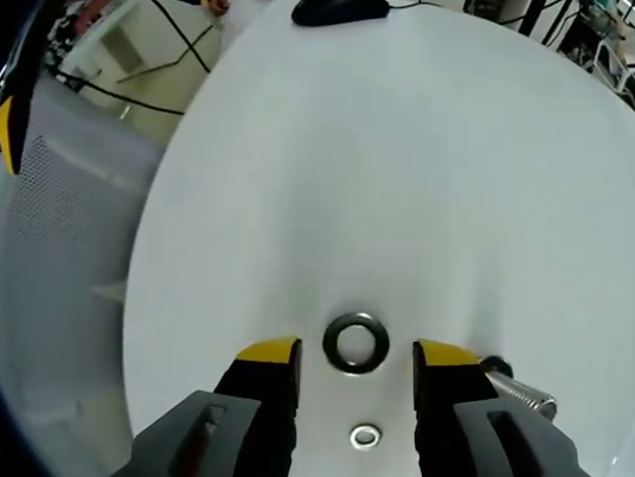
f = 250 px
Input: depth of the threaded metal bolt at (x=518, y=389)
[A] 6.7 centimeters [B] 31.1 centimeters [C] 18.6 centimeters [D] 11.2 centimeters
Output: A
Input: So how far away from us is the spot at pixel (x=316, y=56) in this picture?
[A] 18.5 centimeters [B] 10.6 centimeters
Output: A
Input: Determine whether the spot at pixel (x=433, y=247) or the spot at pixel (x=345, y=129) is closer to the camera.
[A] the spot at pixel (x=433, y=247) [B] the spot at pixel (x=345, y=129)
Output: A
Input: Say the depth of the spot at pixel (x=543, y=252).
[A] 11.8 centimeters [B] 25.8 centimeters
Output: A
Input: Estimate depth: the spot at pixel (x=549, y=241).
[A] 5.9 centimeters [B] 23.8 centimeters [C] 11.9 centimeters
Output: C
